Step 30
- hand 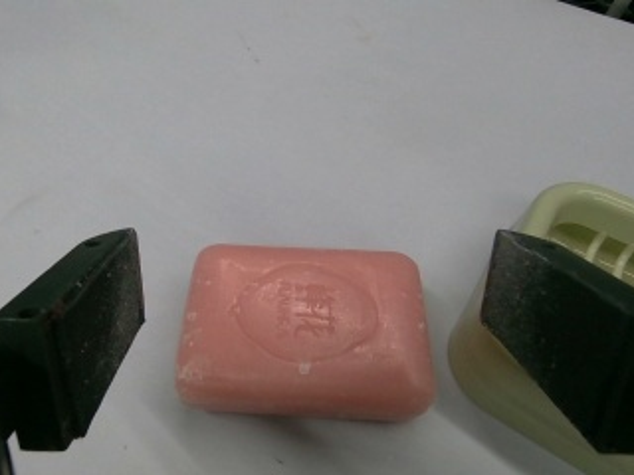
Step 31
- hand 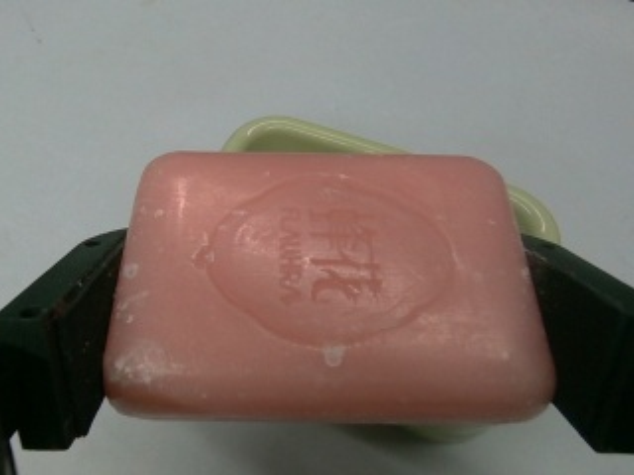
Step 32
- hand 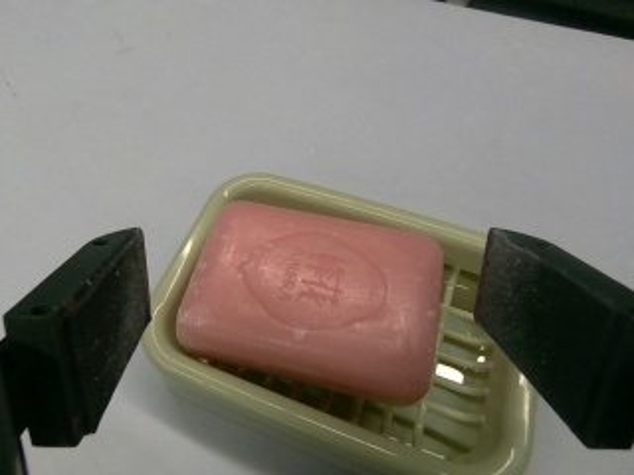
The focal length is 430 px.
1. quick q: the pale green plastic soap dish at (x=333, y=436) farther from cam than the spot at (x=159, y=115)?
No.
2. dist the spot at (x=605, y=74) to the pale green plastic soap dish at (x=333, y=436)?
25.5 centimetres.
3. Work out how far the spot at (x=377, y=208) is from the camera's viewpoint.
16.2 centimetres.
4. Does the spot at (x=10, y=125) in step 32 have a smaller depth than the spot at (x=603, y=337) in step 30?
No.
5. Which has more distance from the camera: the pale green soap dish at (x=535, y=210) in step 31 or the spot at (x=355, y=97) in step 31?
The spot at (x=355, y=97) in step 31.
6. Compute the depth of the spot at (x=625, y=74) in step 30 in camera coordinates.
26.6 centimetres.
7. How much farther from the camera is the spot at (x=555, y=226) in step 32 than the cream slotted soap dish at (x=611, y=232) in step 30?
3.5 centimetres.
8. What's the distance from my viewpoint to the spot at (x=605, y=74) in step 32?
25.7 centimetres.
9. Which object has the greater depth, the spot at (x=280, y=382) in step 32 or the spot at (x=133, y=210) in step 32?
The spot at (x=133, y=210) in step 32.
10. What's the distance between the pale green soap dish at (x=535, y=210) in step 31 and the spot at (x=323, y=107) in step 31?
11.3 centimetres.
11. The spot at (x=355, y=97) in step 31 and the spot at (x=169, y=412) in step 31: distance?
19.3 centimetres.
